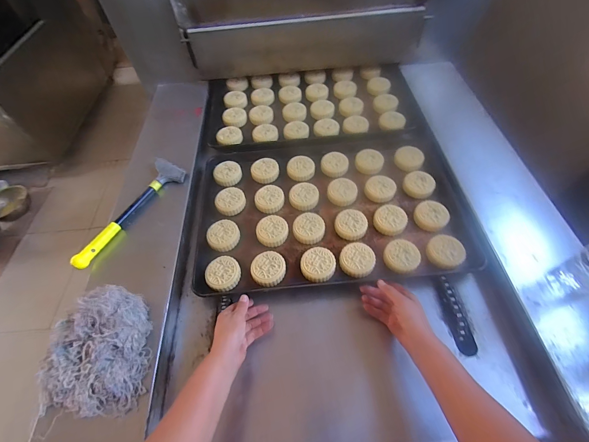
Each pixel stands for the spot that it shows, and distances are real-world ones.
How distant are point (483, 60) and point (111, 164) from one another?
2.453m

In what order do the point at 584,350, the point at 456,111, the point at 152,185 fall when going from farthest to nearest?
1. the point at 456,111
2. the point at 152,185
3. the point at 584,350

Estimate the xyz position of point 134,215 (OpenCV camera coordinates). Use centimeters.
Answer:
(-37.8, -1.2, 68.7)

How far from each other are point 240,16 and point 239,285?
0.753 meters

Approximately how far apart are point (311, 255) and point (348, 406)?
0.932 feet

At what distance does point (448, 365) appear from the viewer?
424 mm

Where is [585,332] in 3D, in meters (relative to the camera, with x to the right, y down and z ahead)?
(0.493, 0.188, 0.492)

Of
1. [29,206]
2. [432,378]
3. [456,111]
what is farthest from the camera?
[29,206]

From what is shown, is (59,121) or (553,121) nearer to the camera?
(553,121)

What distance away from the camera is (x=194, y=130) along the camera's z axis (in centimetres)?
84.7

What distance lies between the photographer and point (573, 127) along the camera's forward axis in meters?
1.187

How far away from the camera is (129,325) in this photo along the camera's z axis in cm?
49.1

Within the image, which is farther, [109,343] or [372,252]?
[372,252]

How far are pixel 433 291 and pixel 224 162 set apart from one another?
1.947 ft

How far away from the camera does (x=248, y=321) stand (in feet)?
1.811

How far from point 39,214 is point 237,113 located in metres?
1.834

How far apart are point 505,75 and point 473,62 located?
179 millimetres

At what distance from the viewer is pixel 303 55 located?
93.6cm

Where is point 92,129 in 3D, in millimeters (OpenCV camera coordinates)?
(-1550, -699, 2224)

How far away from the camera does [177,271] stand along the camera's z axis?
0.612m

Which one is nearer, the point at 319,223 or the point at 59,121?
the point at 319,223

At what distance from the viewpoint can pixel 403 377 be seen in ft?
1.719

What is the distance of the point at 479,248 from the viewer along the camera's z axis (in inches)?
23.89
